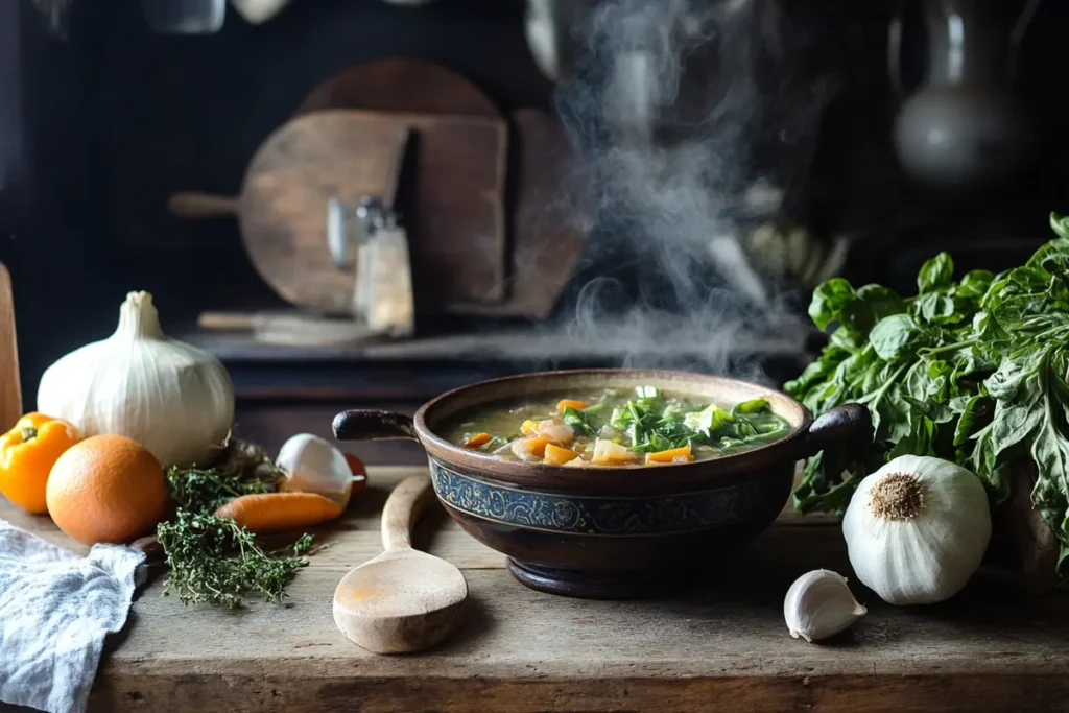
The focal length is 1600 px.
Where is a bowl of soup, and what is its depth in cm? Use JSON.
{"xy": [612, 472], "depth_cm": 85.8}
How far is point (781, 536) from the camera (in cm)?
100.6
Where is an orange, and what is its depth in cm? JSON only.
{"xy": [107, 490], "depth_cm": 97.3}
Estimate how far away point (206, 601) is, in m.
0.911
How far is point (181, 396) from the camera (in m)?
1.081
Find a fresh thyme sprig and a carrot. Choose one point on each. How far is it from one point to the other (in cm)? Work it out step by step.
Fresh thyme sprig: at (222, 539), depth ≈ 97.4 cm
Carrot: at (279, 511), depth ≈ 101.2 cm
Offset across the image ≈ 3.1 cm
Depth offset = 101.2 - 97.4 = 3.8 cm
Total distance = √(offset across the image² + depth offset²) = √(3.1² + 3.8²) = 4.9 cm
